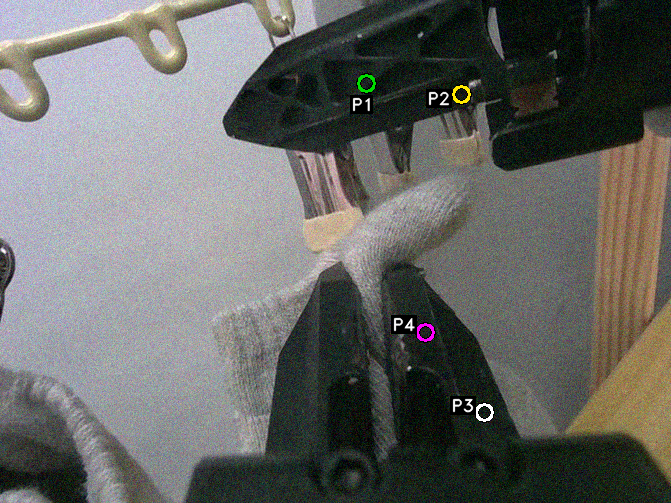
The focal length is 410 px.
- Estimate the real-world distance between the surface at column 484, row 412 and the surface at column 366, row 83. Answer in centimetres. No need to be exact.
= 7
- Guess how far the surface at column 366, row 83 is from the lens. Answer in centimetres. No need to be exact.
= 10
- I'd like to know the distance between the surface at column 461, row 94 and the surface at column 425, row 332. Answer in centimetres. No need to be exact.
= 6
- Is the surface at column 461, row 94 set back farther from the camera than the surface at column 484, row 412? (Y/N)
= Y
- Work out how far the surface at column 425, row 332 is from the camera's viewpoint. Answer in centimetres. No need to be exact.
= 7
